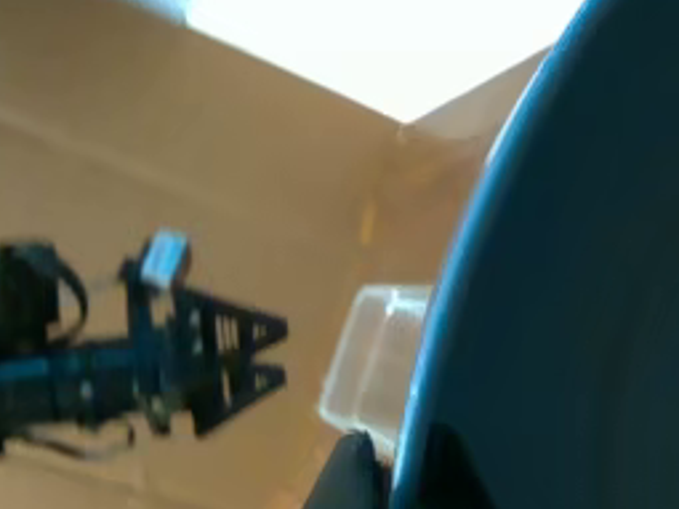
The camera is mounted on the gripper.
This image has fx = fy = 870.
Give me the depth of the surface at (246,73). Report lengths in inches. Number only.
47.6
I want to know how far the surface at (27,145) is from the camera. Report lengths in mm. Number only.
1125
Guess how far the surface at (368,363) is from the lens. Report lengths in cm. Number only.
84.2
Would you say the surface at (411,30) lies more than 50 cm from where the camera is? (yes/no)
yes
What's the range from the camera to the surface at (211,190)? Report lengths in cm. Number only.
119.0
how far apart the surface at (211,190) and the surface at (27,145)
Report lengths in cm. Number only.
24.3
